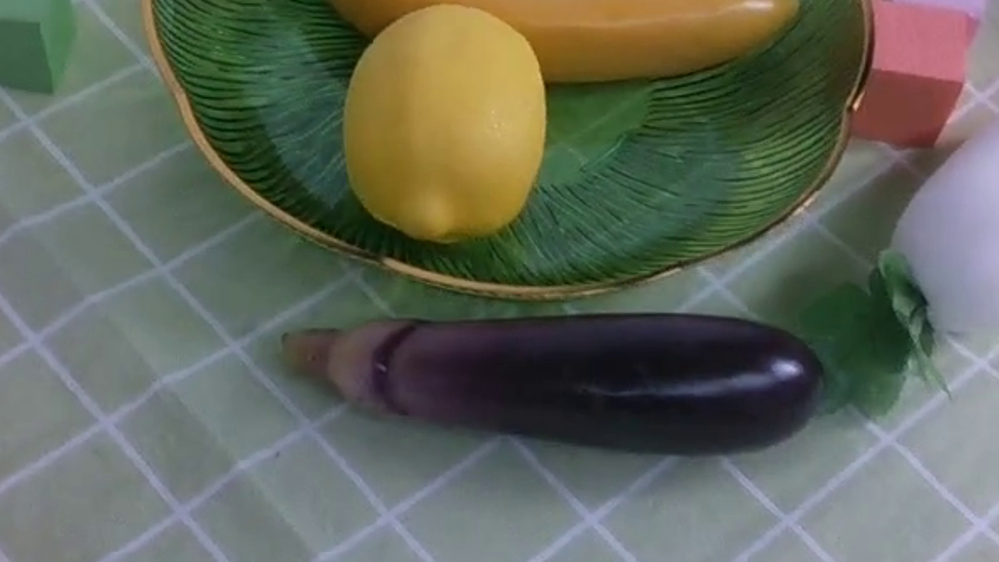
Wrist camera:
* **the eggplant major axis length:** 5.9in.
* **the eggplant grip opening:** 1.5in.
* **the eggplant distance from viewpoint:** 17.2in.
